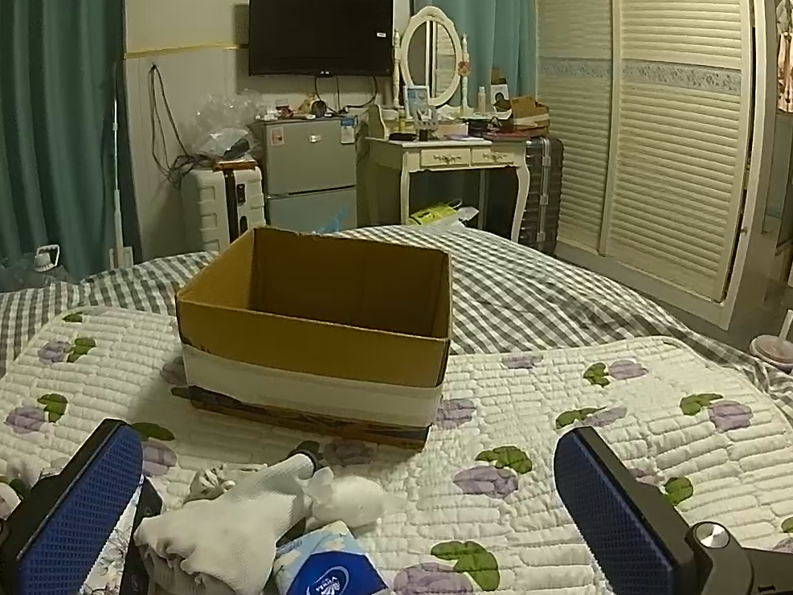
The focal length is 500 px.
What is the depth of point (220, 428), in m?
0.40
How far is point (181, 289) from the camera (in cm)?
39.0
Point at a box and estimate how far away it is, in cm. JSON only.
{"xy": [326, 335], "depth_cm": 36.2}
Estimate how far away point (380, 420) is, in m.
0.39
